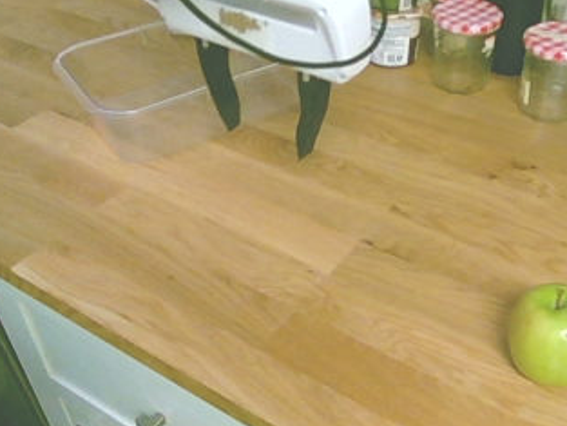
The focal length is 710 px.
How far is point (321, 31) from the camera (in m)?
0.534
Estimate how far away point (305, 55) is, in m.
0.556
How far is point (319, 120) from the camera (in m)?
0.621
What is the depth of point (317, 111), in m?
0.608
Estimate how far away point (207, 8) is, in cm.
58.7
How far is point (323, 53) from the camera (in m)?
0.545
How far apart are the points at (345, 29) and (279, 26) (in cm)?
6.4
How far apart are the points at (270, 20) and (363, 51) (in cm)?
7.8
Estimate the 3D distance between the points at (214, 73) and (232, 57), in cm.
2.2
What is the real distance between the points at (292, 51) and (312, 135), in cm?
8.7
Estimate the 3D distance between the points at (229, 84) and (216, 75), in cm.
1.4
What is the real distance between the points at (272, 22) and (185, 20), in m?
0.098
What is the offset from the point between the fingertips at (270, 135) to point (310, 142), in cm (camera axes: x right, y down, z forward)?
3.9, 0.9, -3.3
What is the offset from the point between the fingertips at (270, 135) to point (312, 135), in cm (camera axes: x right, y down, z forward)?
4.1, 0.3, -3.7
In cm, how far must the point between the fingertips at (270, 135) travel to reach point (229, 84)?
5.9
